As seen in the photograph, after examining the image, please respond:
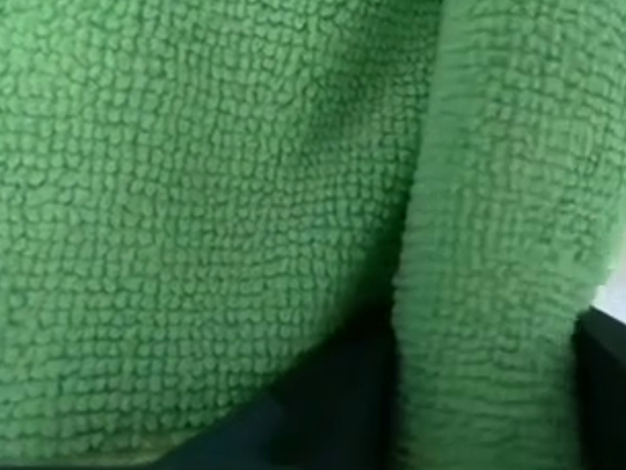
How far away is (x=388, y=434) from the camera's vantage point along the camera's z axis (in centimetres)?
9.4

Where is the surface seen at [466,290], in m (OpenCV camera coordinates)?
(0.021, 0.007, 0.087)

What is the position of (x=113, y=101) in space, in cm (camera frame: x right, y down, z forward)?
(-2.5, -1.7, 8.9)

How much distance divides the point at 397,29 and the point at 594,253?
0.146 feet

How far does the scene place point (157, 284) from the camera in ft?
0.303

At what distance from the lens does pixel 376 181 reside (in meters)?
0.099

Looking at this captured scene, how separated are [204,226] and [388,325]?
0.096 feet

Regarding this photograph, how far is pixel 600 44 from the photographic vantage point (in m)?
0.085

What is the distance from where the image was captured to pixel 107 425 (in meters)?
0.091

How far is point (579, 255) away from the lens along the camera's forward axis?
3.45 inches

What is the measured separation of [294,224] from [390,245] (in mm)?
15

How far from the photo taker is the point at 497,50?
0.086 meters

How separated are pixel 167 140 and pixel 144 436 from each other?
1.54 inches

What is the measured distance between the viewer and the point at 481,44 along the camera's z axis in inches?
3.46

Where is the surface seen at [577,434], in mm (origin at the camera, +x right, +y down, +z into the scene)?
(37, 28, 90)

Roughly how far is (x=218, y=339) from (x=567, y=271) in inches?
1.91

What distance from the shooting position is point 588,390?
8.7 cm

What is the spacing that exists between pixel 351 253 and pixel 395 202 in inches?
0.40
